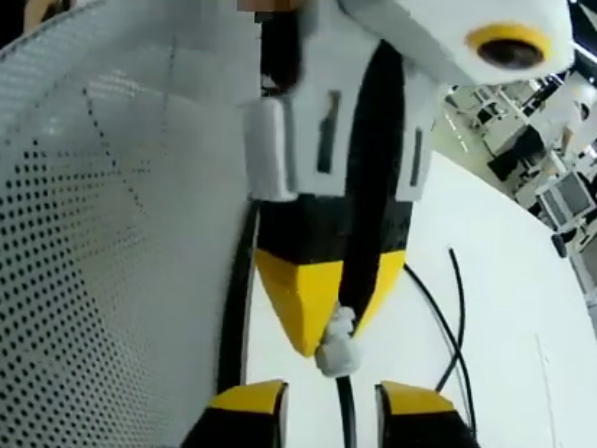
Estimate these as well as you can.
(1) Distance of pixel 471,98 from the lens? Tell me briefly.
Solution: Pixel 471,98 sits about 4.47 m away.
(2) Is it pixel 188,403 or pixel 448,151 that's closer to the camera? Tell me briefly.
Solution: Pixel 188,403 is nearer.
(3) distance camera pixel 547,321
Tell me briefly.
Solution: Approximately 0.50 m.
